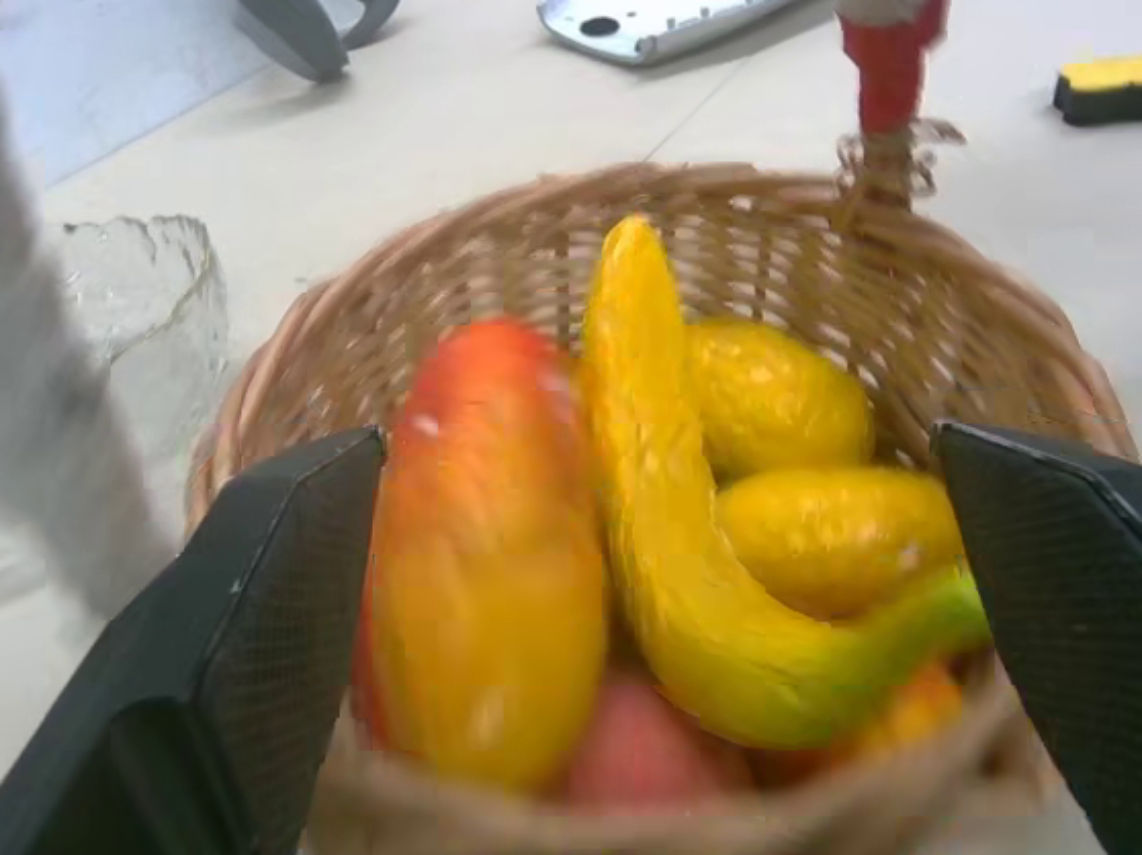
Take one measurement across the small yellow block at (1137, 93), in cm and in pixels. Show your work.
Real size ≈ 3.7 cm
Edge pixels: (1135, 55), (1140, 122)
Apparent size = sqrt((1140 - 1135)^2 + (122 - 55)^2) = 67 px
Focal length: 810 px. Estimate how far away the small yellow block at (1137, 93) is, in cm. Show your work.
Depth = focal length * real size / apparent size = 810 * 3.7 / 67 = 44.7 cm
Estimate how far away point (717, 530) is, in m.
0.180
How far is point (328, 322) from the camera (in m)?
0.213
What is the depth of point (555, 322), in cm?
26.9
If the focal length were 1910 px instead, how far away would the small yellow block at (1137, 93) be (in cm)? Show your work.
Depth = focal length * real size / apparent size = 1910 * 3.7 / 67 = 105.5 cm
